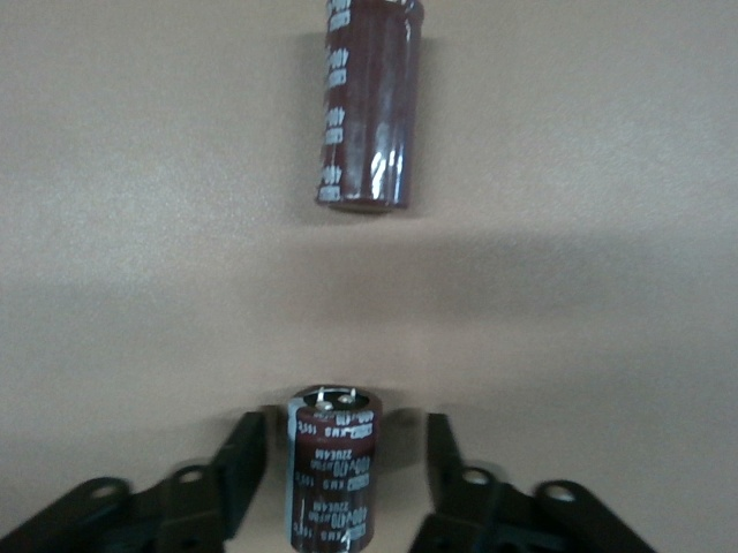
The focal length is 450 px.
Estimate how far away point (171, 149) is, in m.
0.15
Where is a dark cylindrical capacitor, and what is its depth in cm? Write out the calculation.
Pixel: (373, 40)
Edge pixels: (326, 102), (414, 107)
Size in the image = √((414 - 326)² + (107 - 102)²) = 88 px
Physical size ≈ 2.6 cm
Depth = focal length · physical size / size in the image = 450 · 2.6 / 88 = 13.3 cm
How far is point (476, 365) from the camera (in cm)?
16.2
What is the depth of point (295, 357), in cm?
15.9
